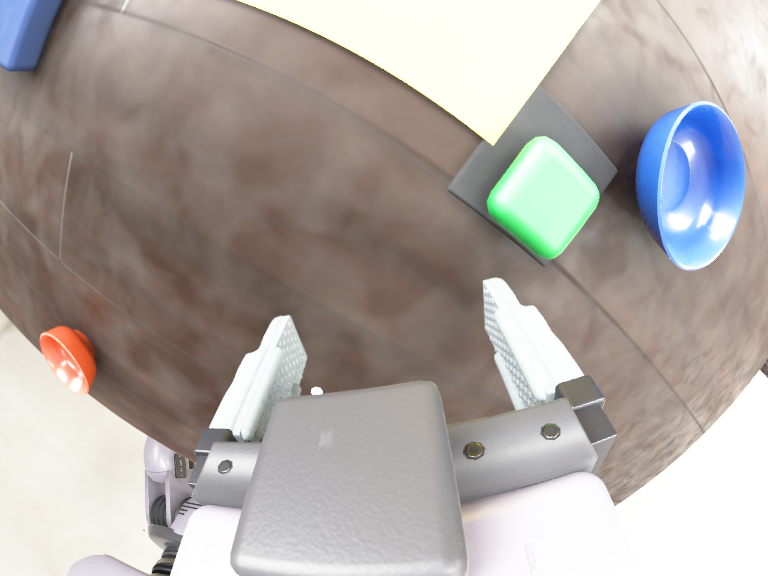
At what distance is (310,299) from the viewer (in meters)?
0.167

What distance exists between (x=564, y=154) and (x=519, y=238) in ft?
0.138

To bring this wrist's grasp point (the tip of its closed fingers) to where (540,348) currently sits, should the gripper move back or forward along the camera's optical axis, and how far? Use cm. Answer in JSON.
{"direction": "back", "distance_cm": 6.2}

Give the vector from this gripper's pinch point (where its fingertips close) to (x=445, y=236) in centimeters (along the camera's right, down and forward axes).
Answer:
(2.7, -4.2, -0.6)

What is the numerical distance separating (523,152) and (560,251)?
0.047m

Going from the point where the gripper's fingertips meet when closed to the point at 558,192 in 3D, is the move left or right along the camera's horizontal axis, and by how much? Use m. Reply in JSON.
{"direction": "right", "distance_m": 0.069}

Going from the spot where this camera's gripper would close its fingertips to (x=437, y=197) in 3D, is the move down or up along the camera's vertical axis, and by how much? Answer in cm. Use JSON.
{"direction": "up", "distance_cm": 5.9}

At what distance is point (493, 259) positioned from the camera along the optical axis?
156 millimetres

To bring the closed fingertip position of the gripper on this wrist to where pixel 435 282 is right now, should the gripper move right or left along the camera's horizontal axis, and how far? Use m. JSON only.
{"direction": "right", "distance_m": 0.024}

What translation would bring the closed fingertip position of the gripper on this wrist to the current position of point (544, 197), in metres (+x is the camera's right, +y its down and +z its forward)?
(0.063, -0.054, -0.042)

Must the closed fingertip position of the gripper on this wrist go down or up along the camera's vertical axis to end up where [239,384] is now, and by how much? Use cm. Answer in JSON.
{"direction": "down", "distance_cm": 2.0}

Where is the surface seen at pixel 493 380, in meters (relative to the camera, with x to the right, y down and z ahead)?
(0.071, 0.060, 0.194)

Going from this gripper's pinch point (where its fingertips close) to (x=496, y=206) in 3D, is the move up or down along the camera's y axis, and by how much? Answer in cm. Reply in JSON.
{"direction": "up", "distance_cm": 5.0}

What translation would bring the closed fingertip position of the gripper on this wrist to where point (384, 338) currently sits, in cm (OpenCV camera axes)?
(-0.2, 1.1, 2.1)

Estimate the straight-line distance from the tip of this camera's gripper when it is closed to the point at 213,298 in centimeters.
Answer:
10.2

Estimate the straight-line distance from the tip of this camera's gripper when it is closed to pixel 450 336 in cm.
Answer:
4.2

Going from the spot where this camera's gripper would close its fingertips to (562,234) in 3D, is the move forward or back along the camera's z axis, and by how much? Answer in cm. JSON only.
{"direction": "back", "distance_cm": 3.5}

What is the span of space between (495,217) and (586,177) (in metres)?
0.047

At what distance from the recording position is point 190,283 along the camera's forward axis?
0.162m

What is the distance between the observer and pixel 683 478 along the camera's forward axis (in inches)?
55.07
